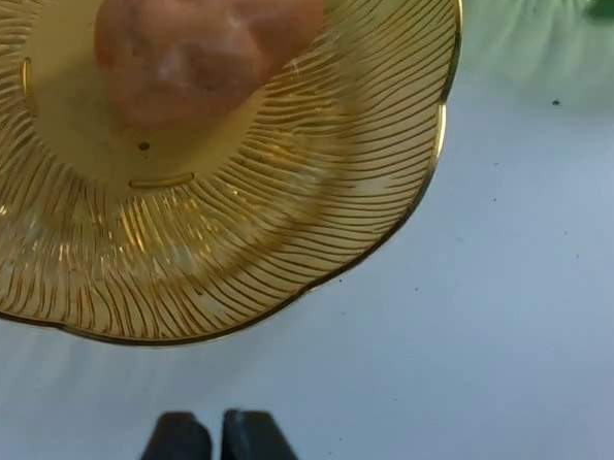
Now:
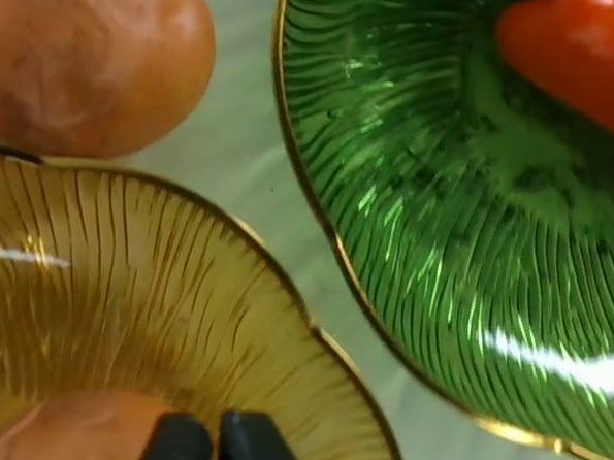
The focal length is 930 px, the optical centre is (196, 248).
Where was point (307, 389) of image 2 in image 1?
out of view
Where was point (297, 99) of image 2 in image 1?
out of view
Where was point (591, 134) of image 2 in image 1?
out of view
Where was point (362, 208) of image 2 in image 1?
out of view
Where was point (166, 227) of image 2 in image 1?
out of view
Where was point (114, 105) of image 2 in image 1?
out of view
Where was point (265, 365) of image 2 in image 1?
out of view
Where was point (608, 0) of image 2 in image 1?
out of view
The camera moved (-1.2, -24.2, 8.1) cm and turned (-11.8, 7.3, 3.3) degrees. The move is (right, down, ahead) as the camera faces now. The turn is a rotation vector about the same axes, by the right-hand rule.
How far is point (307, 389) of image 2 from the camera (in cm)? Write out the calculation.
Match in image 1: out of view, so can't triangulate
Depth by eye ≈ 26.7 cm
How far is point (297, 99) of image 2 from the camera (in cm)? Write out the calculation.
Match in image 1: out of view, so can't triangulate
Depth by eye ≈ 26.9 cm
